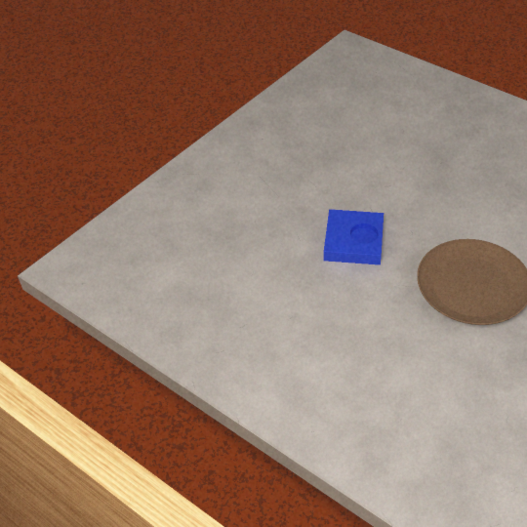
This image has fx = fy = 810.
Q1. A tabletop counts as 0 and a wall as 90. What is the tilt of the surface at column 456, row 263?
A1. 1 degree.

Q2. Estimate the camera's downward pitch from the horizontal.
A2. 47 degrees.

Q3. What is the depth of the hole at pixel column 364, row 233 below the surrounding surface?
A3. 8 millimetres.

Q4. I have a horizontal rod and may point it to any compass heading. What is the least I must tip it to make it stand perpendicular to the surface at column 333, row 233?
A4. 90 degrees.

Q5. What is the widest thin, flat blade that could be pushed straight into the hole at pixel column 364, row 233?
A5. 36 millimetres.

